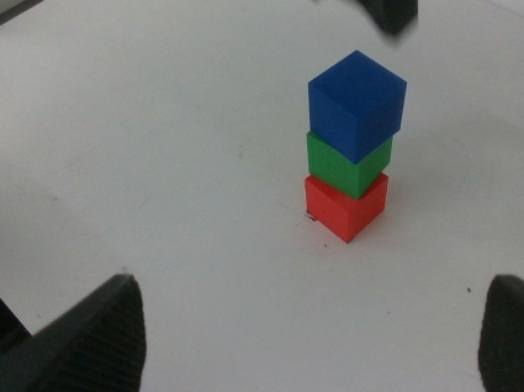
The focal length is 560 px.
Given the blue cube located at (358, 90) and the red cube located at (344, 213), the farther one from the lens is the red cube.
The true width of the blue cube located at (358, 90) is 69 mm.
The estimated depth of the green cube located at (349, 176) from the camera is 419 mm.
